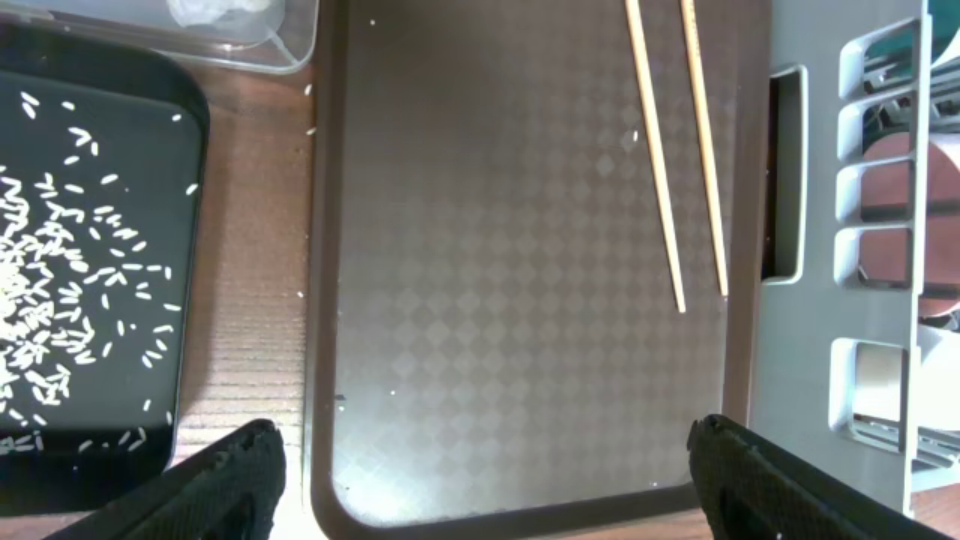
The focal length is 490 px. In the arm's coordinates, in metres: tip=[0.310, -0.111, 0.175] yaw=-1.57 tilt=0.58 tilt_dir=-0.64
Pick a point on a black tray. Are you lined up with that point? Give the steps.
Black tray: at (128, 89)
Going straight down, the gripper lands at: (360, 331)
Offset right in the image ~ -0.106 m
Offset up in the image ~ 0.115 m
Image right, in the arm's axes = (cos(yaw), sin(yaw)) = (cos(-1.57), sin(-1.57)) = (0.001, -1.000)
Image up, in the arm's axes = (-sin(yaw), cos(yaw)) = (1.000, 0.001)
Move = offset right * image right + offset up * image up = -0.106 * (0.001, -1.000) + 0.115 * (1.000, 0.001) = (0.115, 0.106) m
Goal = tip + move = (0.310, -0.111) + (0.115, 0.106) = (0.425, -0.005) m
Length of the move = sqrt(0.115**2 + 0.106**2) = 0.156 m
Lined up (within 0.02 m)? 0.156 >= 0.02, so no
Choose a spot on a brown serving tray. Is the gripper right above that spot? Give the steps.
Brown serving tray: at (515, 377)
Going straight down, the gripper lands at: (360, 331)
Offset right in the image ~ 0.092 m
Offset up in the image ~ -0.031 m
Image right, in the arm's axes = (cos(yaw), sin(yaw)) = (cos(-1.57), sin(-1.57)) = (0.001, -1.000)
Image up, in the arm's axes = (-sin(yaw), cos(yaw)) = (1.000, 0.001)
Move = offset right * image right + offset up * image up = 0.092 * (0.001, -1.000) + (-0.031) * (1.000, 0.001) = (-0.031, -0.092) m
Goal = tip + move = (0.310, -0.111) + (-0.031, -0.092) = (0.279, -0.203) m
Length of the move = sqrt((-0.031)**2 + (-0.092)**2) = 0.097 m
Lined up (within 0.02 m)? 0.097 >= 0.02, so no
